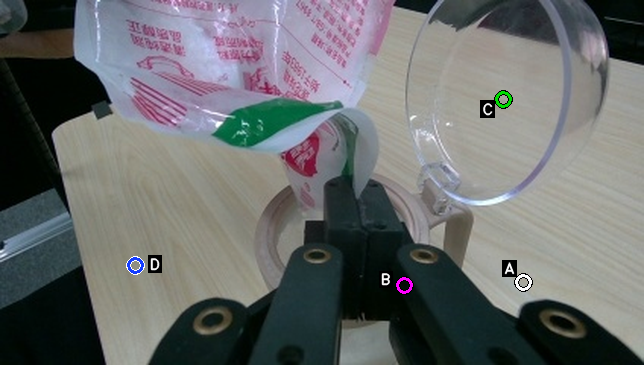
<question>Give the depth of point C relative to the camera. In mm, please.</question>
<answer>142 millimetres.</answer>
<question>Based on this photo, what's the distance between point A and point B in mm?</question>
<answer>I get 195 millimetres.</answer>
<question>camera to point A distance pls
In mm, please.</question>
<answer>Around 218 millimetres.</answer>
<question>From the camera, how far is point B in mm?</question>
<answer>It's about 68 millimetres away.</answer>
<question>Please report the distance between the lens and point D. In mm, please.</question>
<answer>It's 264 millimetres away.</answer>
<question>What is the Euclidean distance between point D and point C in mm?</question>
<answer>Around 278 millimetres.</answer>
